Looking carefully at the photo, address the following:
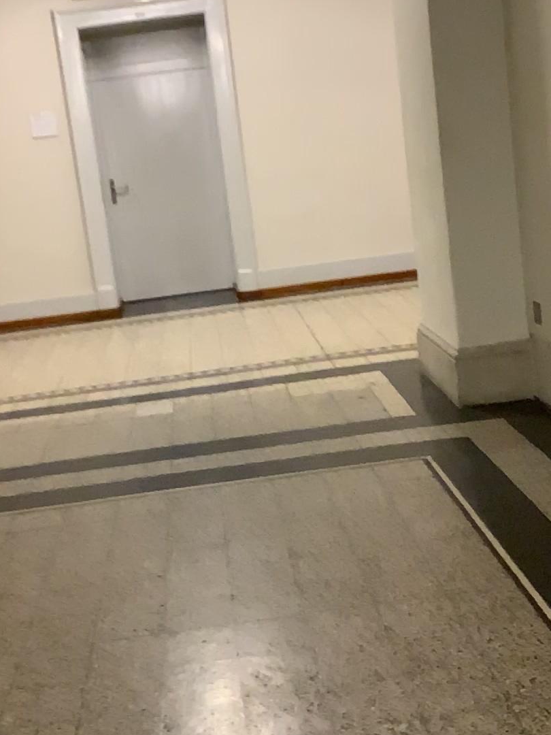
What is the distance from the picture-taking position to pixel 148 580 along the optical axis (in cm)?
340

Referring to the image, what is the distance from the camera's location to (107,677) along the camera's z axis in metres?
2.83

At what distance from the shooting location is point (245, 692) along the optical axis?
8.80ft

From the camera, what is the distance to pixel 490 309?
4905mm

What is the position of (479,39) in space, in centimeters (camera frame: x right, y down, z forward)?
(89, -143, 471)

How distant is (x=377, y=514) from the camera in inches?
147

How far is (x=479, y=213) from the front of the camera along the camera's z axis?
4.85 m

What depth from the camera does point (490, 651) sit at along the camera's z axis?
2749mm

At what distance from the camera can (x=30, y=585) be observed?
3.46 metres

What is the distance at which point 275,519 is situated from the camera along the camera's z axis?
379 cm
